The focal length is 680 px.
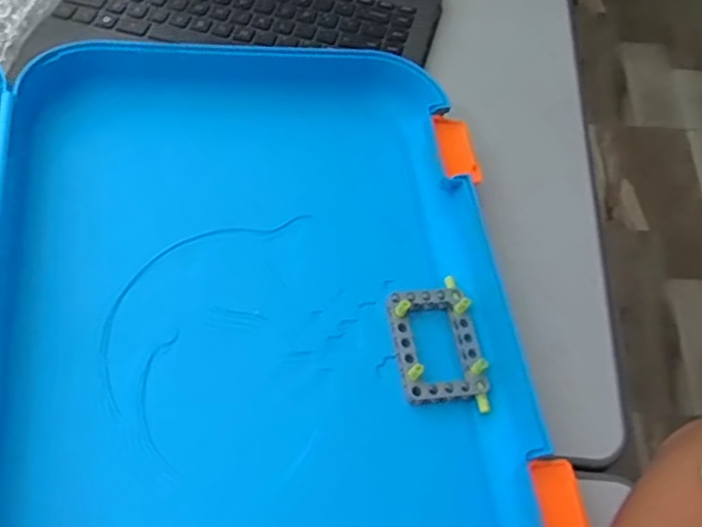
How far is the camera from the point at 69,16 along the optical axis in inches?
22.01

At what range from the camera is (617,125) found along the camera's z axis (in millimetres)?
1308

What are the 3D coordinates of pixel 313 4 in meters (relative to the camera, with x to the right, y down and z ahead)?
(-0.032, -0.219, 0.576)

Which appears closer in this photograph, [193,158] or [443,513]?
[443,513]

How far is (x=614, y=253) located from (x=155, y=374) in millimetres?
986

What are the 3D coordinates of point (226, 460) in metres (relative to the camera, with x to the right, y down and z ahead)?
(-0.067, 0.106, 0.367)

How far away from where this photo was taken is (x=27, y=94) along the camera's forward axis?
1.355ft

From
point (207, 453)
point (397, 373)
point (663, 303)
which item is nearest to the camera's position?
point (207, 453)

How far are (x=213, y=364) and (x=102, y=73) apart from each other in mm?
203

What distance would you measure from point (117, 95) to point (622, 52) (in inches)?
49.51

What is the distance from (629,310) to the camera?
1101 millimetres

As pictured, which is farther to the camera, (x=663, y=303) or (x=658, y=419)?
(x=663, y=303)

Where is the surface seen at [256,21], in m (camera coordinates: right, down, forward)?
(-0.077, -0.198, 0.560)

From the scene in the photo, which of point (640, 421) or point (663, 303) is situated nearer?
point (640, 421)

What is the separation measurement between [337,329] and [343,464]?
0.080m

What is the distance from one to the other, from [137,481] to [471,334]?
0.206m

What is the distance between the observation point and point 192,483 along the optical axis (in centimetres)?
35.5

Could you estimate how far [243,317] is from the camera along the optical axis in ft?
1.333

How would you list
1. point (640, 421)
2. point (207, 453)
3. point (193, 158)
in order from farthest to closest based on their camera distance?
point (640, 421) → point (193, 158) → point (207, 453)

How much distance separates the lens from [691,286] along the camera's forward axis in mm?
1154

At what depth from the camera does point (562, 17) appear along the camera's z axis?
56.7 centimetres

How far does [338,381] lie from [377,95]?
0.205 meters

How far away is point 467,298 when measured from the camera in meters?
0.424
